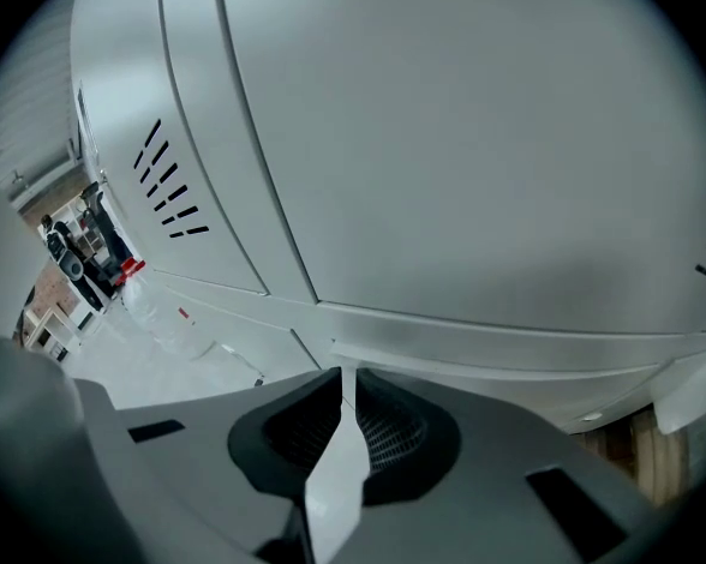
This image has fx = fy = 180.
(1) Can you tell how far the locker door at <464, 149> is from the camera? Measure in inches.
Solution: The camera is 1.4 in from the locker door at <464, 149>.
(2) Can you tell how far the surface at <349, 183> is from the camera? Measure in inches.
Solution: The camera is 1.9 in from the surface at <349, 183>.
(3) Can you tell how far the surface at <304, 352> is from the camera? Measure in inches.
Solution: The camera is 5.9 in from the surface at <304, 352>.
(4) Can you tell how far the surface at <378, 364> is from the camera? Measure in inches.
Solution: The camera is 4.5 in from the surface at <378, 364>.
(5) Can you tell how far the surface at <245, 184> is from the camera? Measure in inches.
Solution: The camera is 2.3 in from the surface at <245, 184>.
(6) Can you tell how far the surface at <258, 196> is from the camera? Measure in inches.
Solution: The camera is 2.3 in from the surface at <258, 196>.
